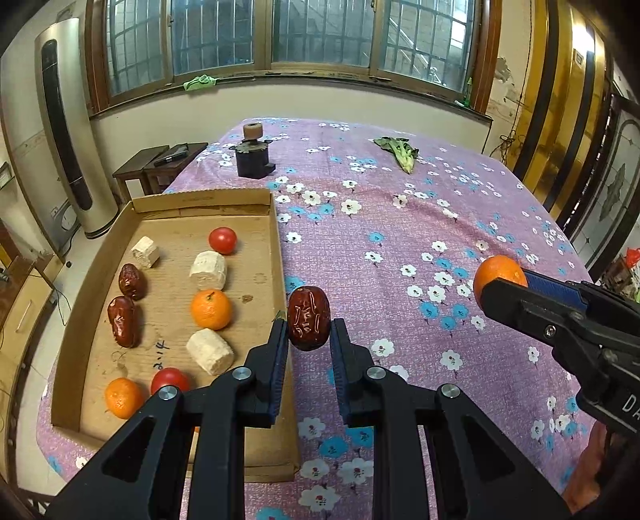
<question>Could you check if the purple flowered cloth at pixel [420, 248] is closer to the camera than 10 cm? Yes or no?</question>
<answer>No.</answer>
<question>please estimate depth for the leafy green vegetable at pixel [398, 150]
In centimetres, please.</question>
<answer>49.9 cm.</answer>
<question>Can you tell how far the small wooden stool at pixel [160, 164] is from the camera in centimetres?</question>
<answer>110.4 cm.</answer>
<question>I need to know: is the point at [264, 171] nearer the camera than the wrinkled red date at pixel [309, 317] is? Yes or no?</question>
<answer>No.</answer>
